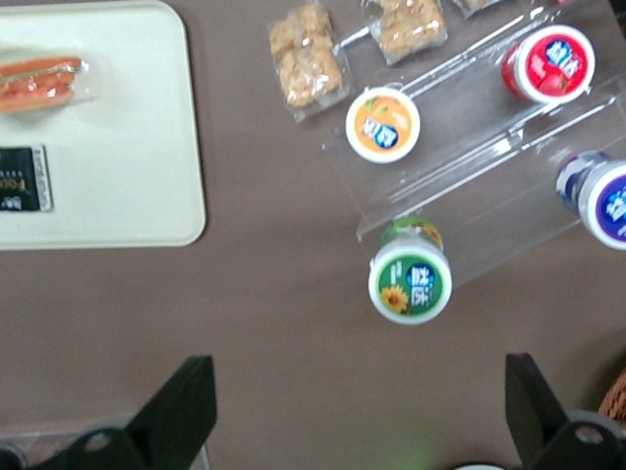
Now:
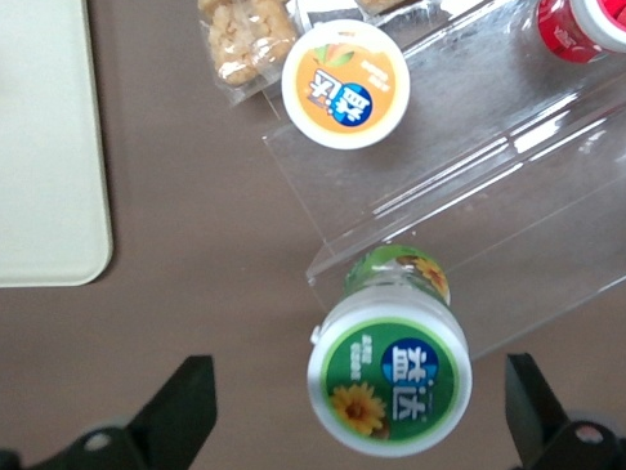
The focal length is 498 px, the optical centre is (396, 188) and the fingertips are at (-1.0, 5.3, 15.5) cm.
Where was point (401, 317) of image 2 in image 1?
[416, 252]
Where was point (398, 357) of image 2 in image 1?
[414, 272]
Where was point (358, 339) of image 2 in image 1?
[394, 263]
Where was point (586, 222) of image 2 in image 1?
[526, 203]
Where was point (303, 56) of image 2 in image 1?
[359, 108]
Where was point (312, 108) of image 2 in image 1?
[363, 138]
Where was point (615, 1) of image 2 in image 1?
[538, 77]
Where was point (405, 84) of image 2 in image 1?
[417, 123]
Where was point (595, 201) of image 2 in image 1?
[531, 191]
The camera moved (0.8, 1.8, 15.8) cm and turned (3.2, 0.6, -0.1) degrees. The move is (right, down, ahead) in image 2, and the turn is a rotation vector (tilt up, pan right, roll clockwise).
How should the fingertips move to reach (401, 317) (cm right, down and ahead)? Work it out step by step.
Same point in image 1: (416, 252)
Lens distortion: small
With the camera's turn undone = (416, 252) rotated by (-3.2, -0.6, 0.1) degrees = (411, 281)
Parallax in y = 281 - 317 = -36 px
Pixels from centre = 281 - 188 = 93 px
Depth = (focal length * move down - pixels from centre * move ahead) / parallax = (498 * 1.8 - 93 * 15.8) / (-36) = (896.4 - 1469.4) / (-36) = -573 / (-36) = 15.9 cm
Right of the camera = (x - centre x) * depth / focal length = (401 - 396) * 15.9 / 498 = 0.2 cm
Down from the camera = (y - centre y) * depth / focal length = (317 - 188) * 15.9 / 498 = 4.1 cm
Offset = (right, down, depth) - fingertips = (0.2, 4.1, 15.9) - (-1.0, 5.3, 15.5) = (1.2, -1.2, 0.4) cm
Between the fingers? maybe
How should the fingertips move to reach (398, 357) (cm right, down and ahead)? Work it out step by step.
Same point in image 1: (414, 272)
Lens distortion: small
With the camera's turn undone = (414, 272) rotated by (-3.2, -0.6, 0.1) degrees = (409, 301)
Parallax in y = 301 - 357 = -56 px
Pixels from centre = 301 - 188 = 113 px
Depth = (focal length * move down - pixels from centre * move ahead) / parallax = (498 * 1.8 - 113 * 15.8) / (-56) = (896.4 - 1785.4) / (-56) = -889 / (-56) = 15.9 cm
Right of the camera = (x - centre x) * depth / focal length = (398 - 396) * 15.9 / 498 = 0.1 cm
Down from the camera = (y - centre y) * depth / focal length = (357 - 188) * 15.9 / 498 = 5.4 cm
Offset = (right, down, depth) - fingertips = (0.1, 5.4, 15.9) - (-1.0, 5.3, 15.5) = (1.1, 0.1, 0.4) cm
Between the fingers? yes
